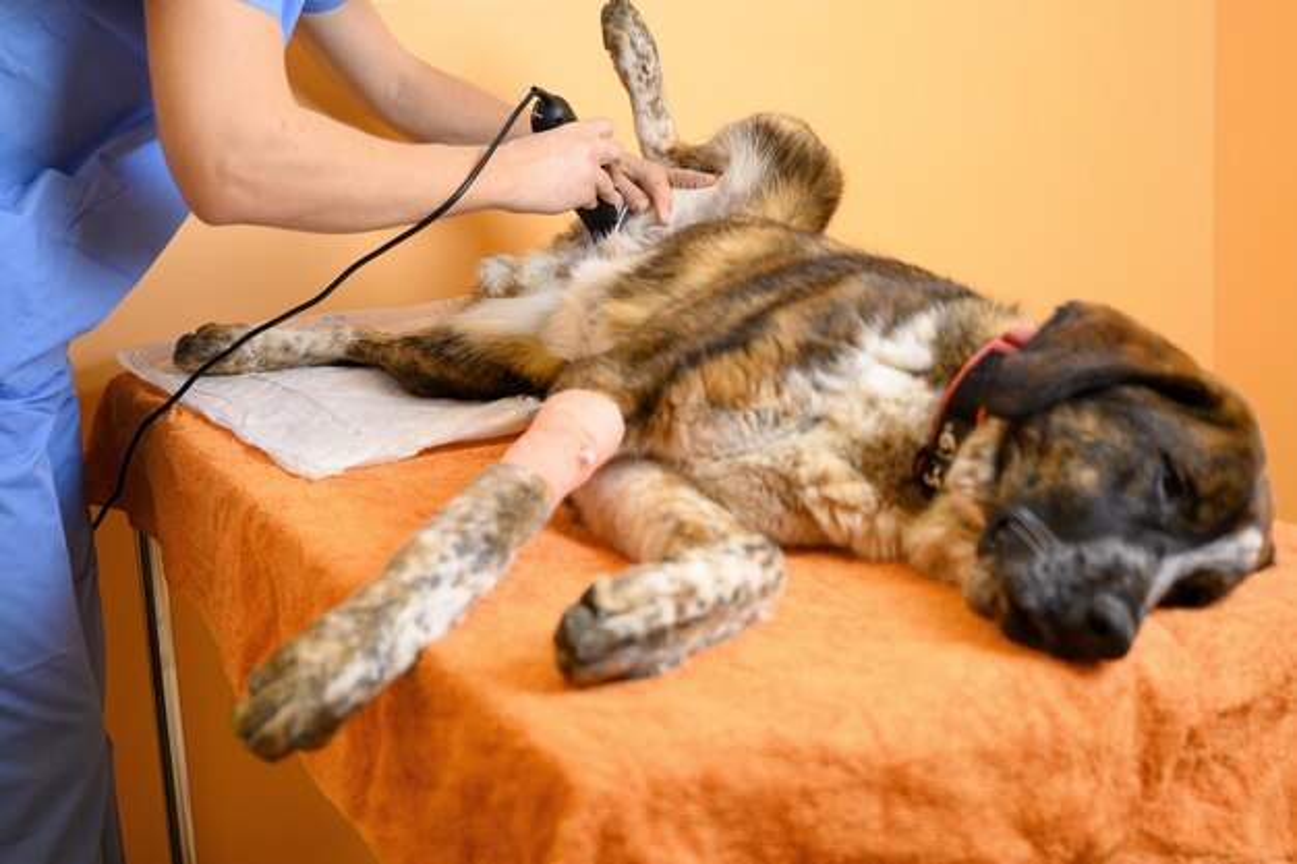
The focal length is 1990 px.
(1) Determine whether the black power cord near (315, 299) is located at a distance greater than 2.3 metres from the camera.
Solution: no
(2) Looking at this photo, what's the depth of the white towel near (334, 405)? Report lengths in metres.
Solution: about 1.588 metres
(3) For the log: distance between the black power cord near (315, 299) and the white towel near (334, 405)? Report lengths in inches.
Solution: about 4.5 inches
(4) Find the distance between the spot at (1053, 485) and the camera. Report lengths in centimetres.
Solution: about 121.9 centimetres
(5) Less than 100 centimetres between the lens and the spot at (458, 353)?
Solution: no
